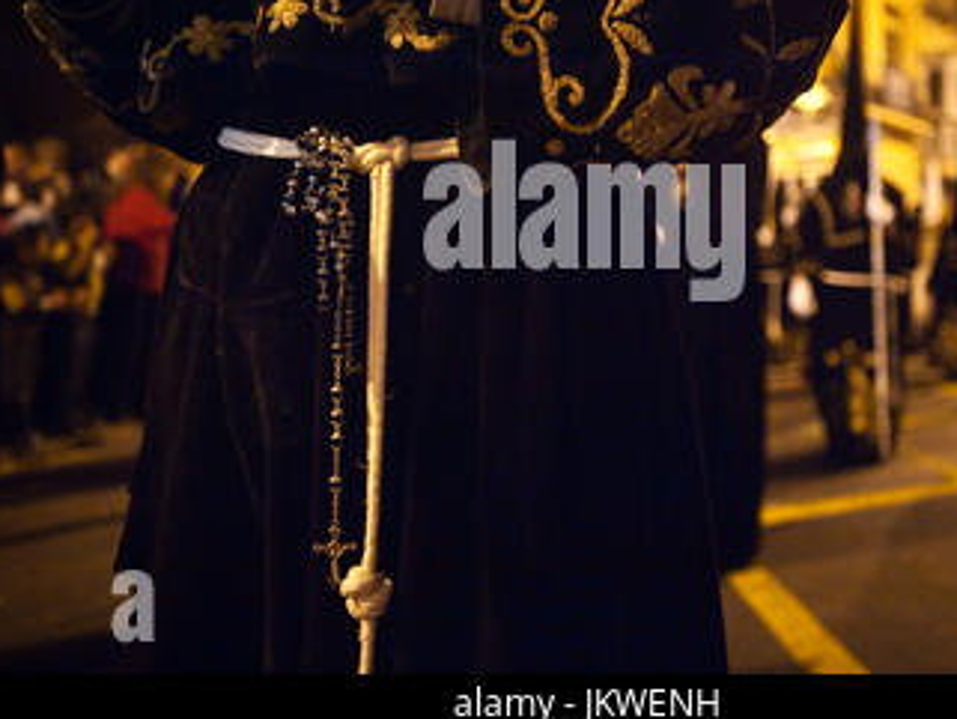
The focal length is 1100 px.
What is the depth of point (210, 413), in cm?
105.8
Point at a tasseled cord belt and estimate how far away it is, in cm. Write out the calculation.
Pixel: (374, 392)
Opposite edges: (344, 141), (368, 672)
Size in the image = √((368 - 344)² + (672 - 141)²) = 532 px
True size ≈ 46.2 cm
Distance = focal length × true size / size in the image = 1100 × 46.2 / 532 = 95.5 cm
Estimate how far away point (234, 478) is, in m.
1.05
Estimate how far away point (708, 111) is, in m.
0.92
